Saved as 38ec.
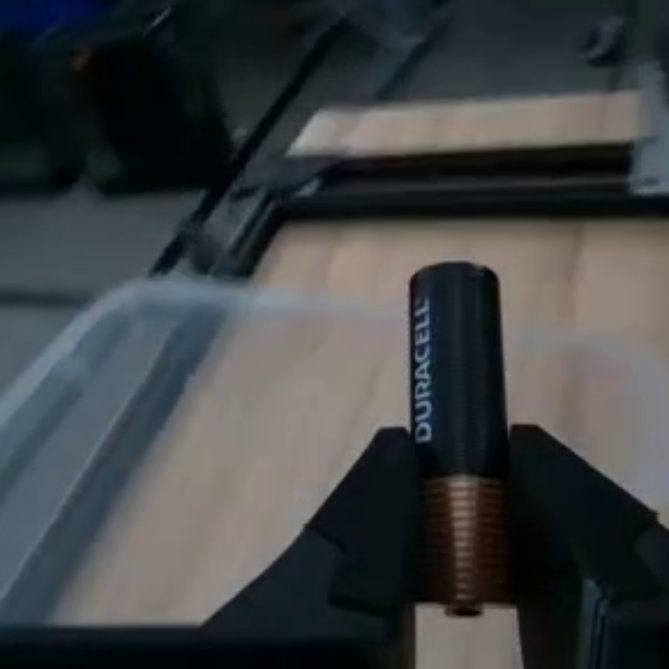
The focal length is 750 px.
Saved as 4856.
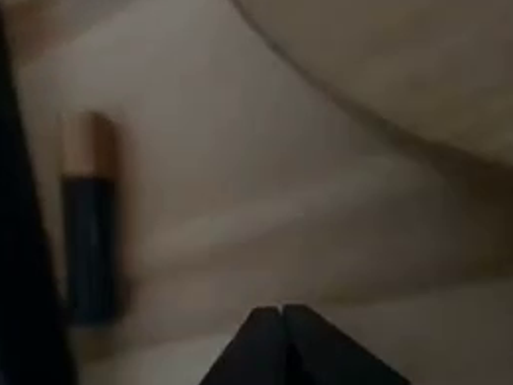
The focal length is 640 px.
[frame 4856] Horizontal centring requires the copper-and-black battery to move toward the right.
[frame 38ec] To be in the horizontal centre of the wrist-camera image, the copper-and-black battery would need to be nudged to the left.
